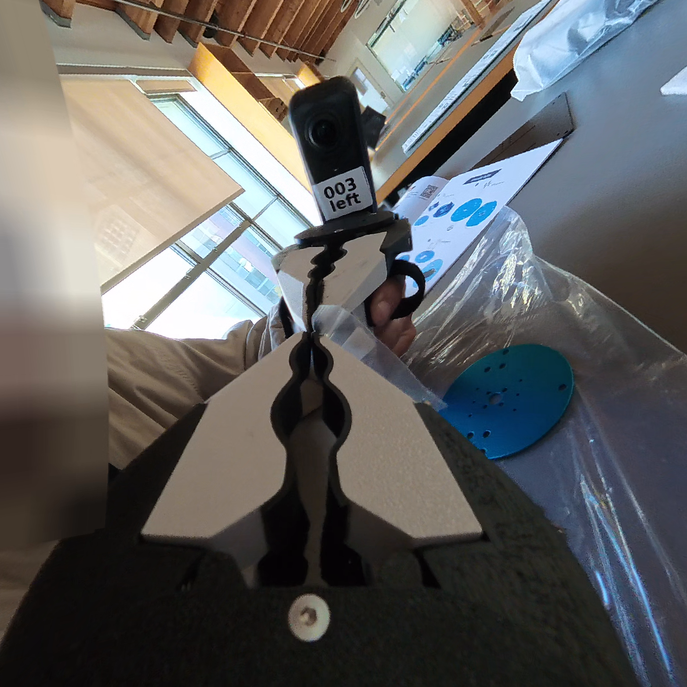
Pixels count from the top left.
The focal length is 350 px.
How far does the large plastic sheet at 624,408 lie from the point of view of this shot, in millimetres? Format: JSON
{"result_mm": 158}
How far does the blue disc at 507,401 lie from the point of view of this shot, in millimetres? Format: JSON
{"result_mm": 205}
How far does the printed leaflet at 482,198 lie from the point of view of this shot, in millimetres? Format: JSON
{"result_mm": 437}
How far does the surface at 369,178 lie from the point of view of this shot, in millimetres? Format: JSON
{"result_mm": 271}
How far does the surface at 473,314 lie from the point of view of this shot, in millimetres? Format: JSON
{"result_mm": 288}
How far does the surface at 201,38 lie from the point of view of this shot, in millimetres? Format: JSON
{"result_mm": 4938}
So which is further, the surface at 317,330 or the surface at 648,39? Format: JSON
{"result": "surface at 648,39"}
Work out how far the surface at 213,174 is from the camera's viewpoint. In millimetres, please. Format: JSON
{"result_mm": 3453}
